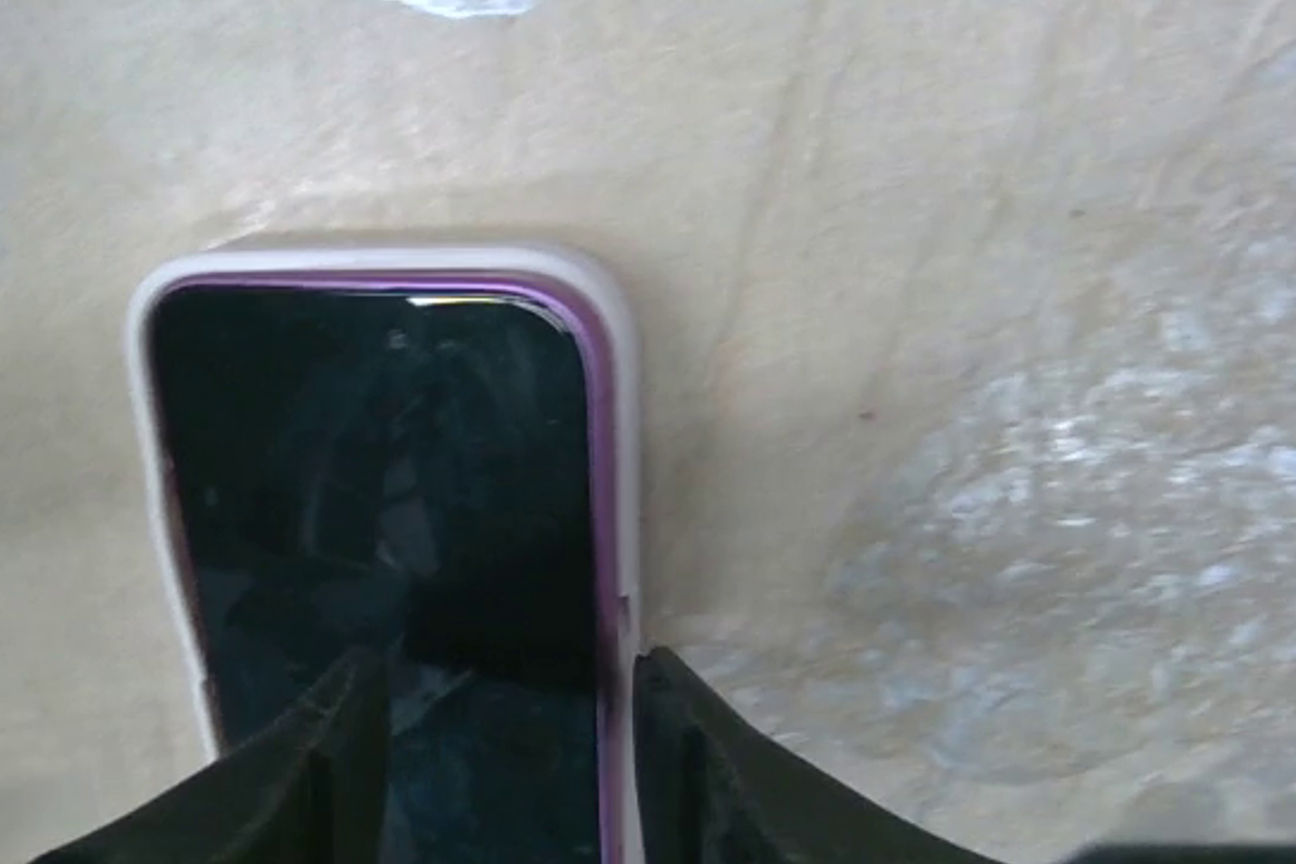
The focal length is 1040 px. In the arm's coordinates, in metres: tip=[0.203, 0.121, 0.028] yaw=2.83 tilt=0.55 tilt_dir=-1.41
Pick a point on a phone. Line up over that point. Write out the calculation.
Phone: at (387, 390)
Spot straight below the gripper: (511, 667)
Error right in the image ≈ -0.016 m
Error up in the image ≈ 0.040 m
Image right, in the arm's axes = (cos(yaw), sin(yaw)) = (cos(2.83), sin(2.83)) = (-0.952, 0.307)
Image up, in the arm's axes = (-sin(yaw), cos(yaw)) = (-0.307, -0.952)
Move = error right · image right + error up · image up = -0.016 · (-0.952, 0.307) + 0.040 · (-0.307, -0.952) = (0.003, -0.043) m
Goal = tip + move = (0.203, 0.121) + (0.003, -0.043) = (0.206, 0.078) m
Distance to move = √(0.003² + (-0.043)²) = 0.043 m
Lined up to begin with (within 0.02 m)? 0.043 ≥ 0.02, so no
